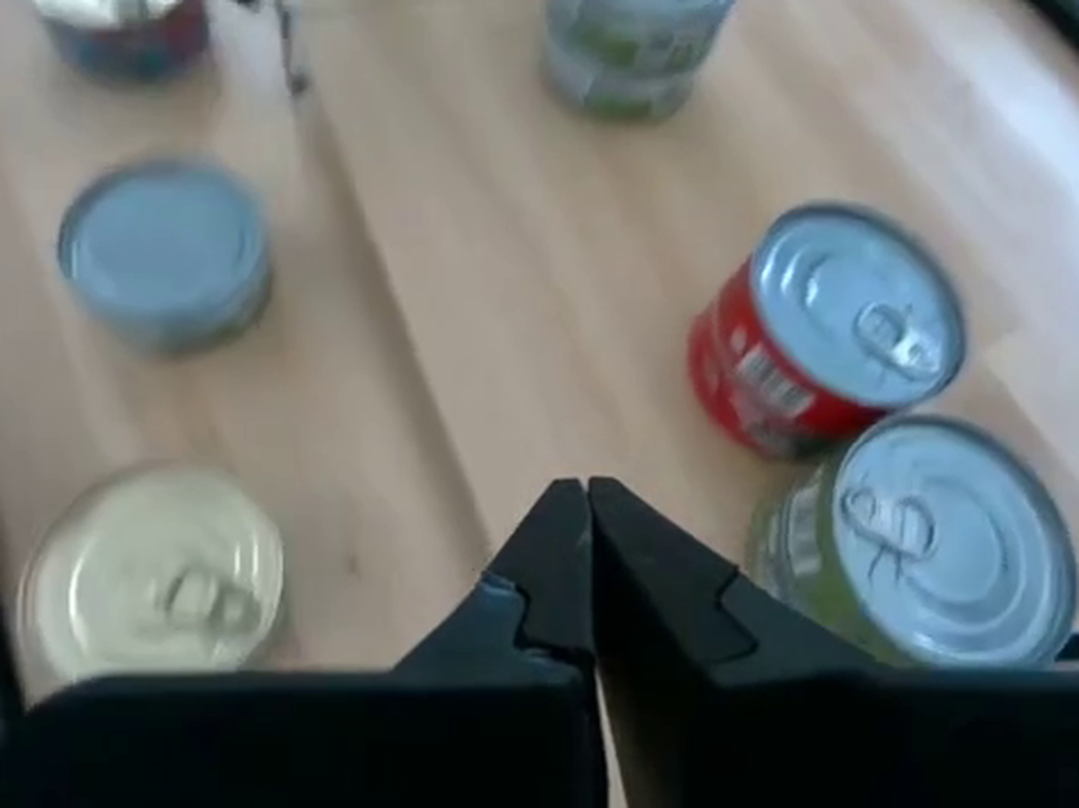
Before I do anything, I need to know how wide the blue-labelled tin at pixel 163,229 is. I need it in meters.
0.082 m
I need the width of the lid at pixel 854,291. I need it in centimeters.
8.4 cm
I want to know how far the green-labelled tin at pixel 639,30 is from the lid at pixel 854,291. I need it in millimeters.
156 mm
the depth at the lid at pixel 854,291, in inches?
10.8 in
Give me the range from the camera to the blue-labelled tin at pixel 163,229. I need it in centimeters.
32.6 cm
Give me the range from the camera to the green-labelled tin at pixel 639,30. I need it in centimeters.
33.6 cm
